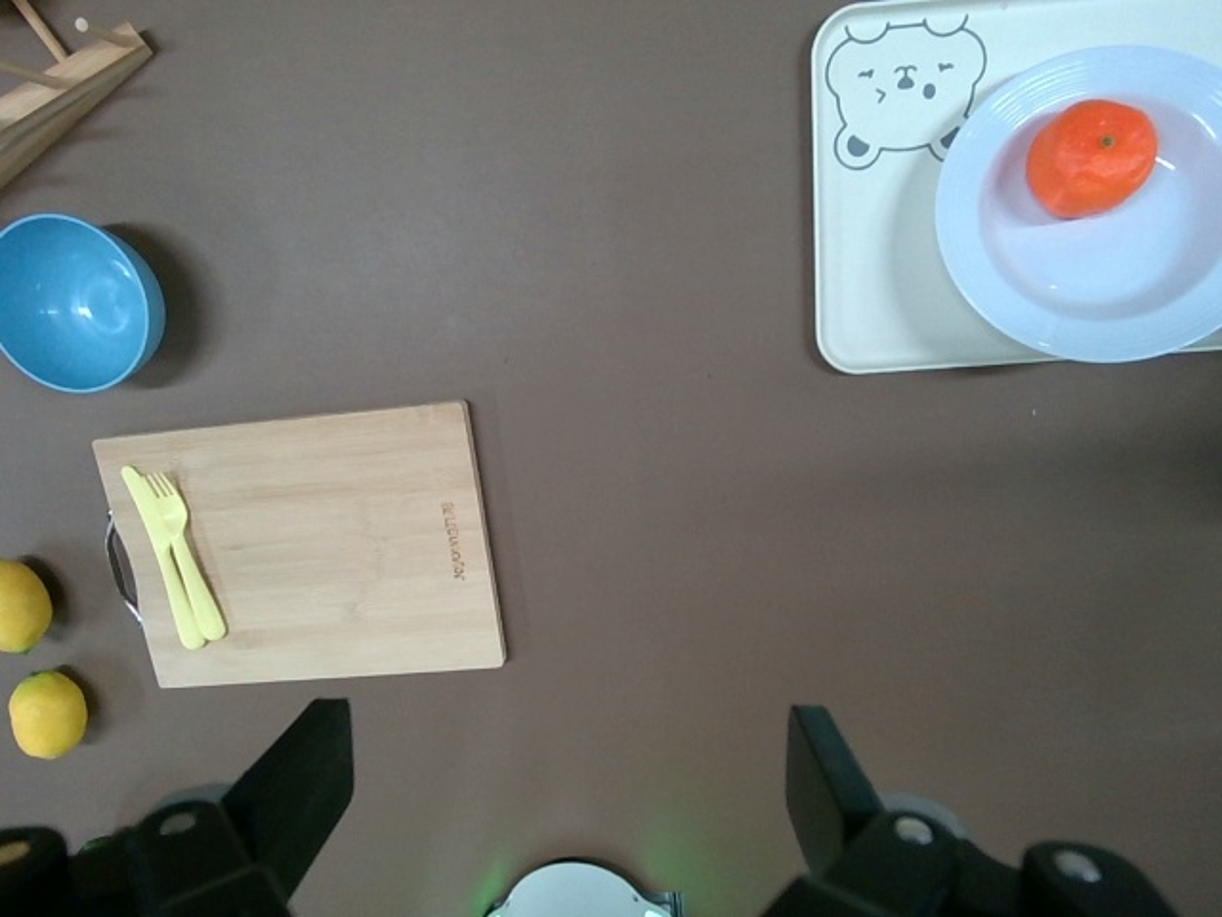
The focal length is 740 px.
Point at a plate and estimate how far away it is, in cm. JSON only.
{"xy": [1117, 285], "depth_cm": 56.8}
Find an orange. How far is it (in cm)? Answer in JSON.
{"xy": [1093, 153], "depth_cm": 49.6}
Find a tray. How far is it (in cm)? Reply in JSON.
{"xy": [892, 314], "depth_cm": 58.1}
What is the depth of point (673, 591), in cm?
64.6
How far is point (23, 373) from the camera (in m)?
0.64
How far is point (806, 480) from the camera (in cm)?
61.7
